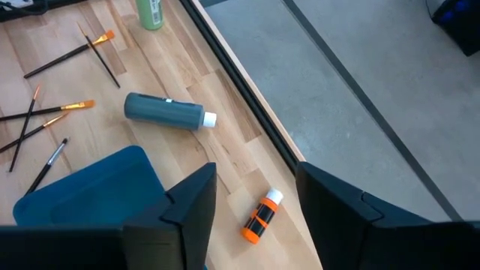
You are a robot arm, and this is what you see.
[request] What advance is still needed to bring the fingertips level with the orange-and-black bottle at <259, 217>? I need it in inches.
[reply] 9.7
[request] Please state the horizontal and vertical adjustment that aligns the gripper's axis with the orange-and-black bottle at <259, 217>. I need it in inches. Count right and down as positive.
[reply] (1.0, 9.0)
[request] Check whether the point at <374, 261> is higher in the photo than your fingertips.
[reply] no
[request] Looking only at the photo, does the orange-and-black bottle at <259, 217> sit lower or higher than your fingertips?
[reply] lower
